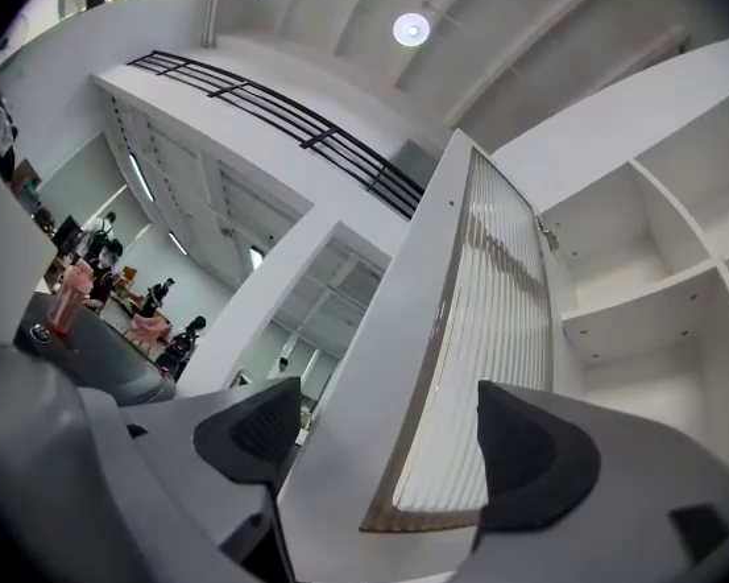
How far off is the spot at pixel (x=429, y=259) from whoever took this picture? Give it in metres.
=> 0.15 m
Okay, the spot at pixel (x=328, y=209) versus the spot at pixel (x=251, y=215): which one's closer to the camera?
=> the spot at pixel (x=328, y=209)
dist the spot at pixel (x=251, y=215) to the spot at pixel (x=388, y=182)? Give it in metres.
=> 1.89 m
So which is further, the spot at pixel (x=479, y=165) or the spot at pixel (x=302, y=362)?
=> the spot at pixel (x=302, y=362)
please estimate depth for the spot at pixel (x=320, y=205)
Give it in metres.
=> 1.43 m
